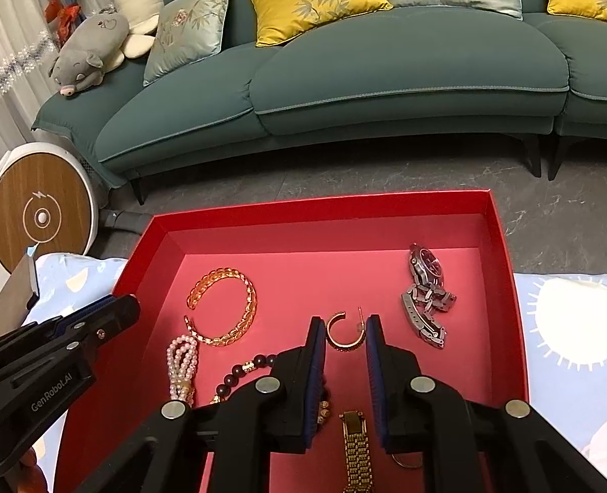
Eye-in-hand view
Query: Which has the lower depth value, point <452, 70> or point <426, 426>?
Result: point <426, 426>
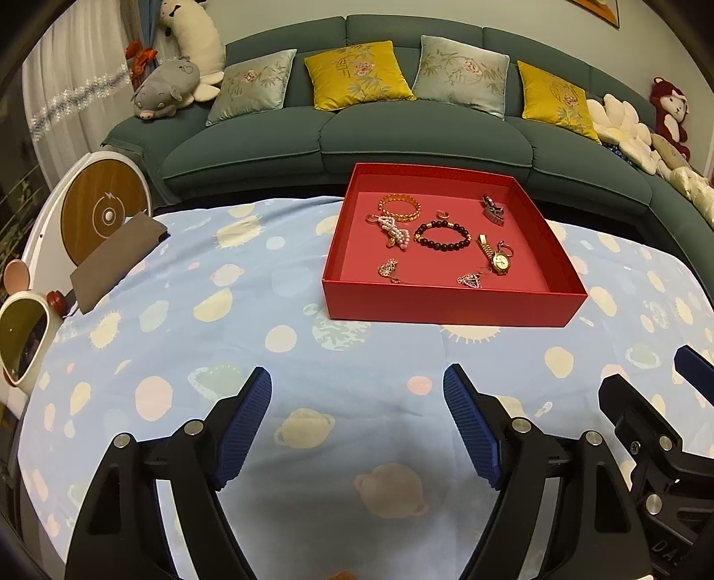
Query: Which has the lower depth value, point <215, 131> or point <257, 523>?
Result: point <257, 523>
